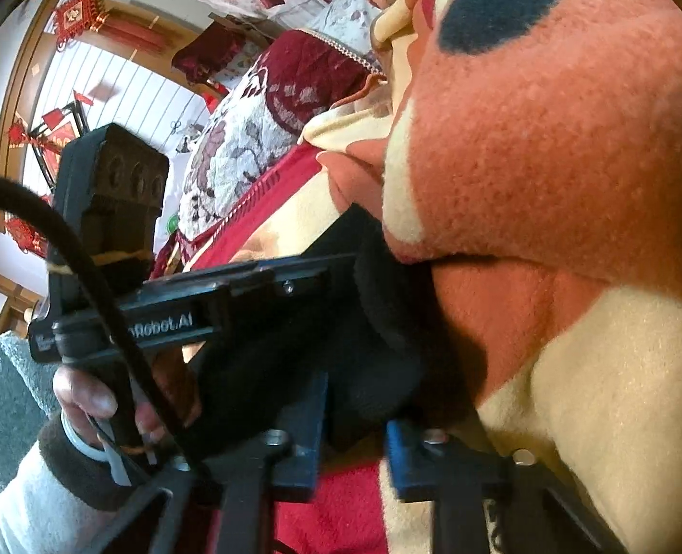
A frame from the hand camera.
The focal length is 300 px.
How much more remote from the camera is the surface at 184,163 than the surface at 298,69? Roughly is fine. 406 mm
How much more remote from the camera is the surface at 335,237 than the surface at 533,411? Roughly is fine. 91 mm
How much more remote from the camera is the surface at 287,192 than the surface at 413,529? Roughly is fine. 222 mm
